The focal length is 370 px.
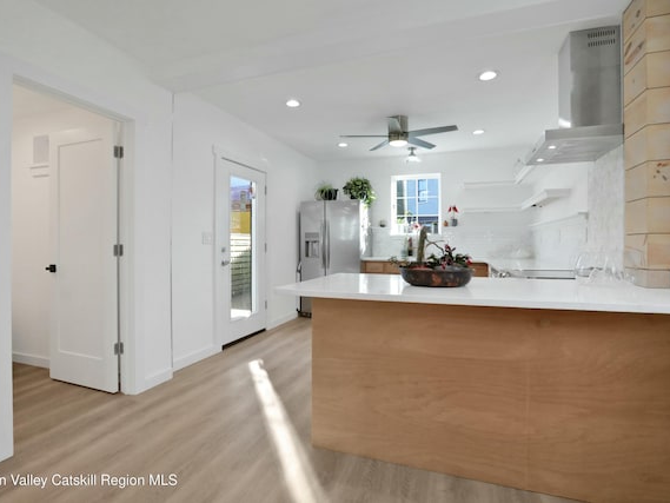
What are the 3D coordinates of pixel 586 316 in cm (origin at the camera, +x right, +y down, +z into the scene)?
(108, 28, 159)

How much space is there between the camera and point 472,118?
4113mm

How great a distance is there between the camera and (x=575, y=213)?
3.32 m

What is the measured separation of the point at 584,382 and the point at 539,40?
226cm

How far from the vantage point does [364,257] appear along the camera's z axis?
5.85m

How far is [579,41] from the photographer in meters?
2.44

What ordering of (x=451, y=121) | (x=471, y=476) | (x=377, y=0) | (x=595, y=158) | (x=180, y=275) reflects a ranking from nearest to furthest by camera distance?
(x=471, y=476)
(x=377, y=0)
(x=595, y=158)
(x=180, y=275)
(x=451, y=121)

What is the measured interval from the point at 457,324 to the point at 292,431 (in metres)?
1.22

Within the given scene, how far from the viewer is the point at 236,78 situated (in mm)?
2851

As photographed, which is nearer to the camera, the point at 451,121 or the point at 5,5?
the point at 5,5

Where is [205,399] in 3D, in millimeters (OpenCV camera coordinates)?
(-950, 1087, 2689)

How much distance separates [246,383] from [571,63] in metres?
3.33

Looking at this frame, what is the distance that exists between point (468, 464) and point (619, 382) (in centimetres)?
77

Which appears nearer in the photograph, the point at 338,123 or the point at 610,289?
the point at 610,289

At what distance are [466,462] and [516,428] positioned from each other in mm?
294

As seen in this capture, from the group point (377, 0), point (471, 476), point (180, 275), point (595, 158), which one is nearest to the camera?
point (471, 476)

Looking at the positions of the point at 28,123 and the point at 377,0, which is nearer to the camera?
the point at 377,0

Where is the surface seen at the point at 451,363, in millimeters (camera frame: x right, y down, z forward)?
(566, 543, 1787)

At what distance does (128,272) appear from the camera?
2.81m

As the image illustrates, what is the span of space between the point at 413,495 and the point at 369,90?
308 centimetres

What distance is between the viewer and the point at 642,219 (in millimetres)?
1944

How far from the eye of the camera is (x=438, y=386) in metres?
1.81

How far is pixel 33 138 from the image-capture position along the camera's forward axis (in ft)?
11.3
